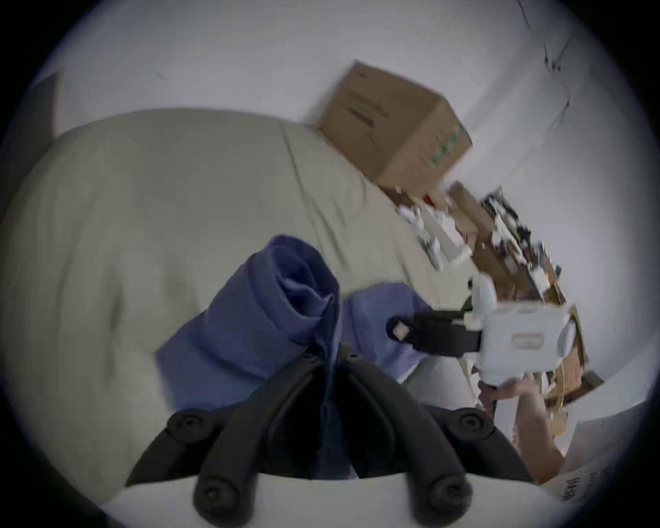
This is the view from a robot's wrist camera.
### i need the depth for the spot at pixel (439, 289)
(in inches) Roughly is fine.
roughly 20in

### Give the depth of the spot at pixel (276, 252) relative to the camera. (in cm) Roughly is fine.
roughly 11cm

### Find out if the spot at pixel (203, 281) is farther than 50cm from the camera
nope

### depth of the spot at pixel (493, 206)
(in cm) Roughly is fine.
roughly 178cm

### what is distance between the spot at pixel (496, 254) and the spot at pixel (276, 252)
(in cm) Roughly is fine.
roughly 164cm

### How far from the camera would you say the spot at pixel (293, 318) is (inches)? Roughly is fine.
roughly 4in

